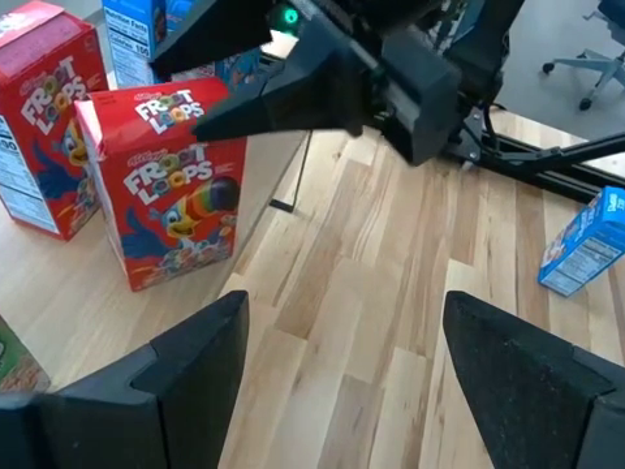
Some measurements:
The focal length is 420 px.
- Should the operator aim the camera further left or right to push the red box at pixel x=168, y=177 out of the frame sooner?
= right
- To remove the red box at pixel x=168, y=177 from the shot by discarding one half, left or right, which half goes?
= left
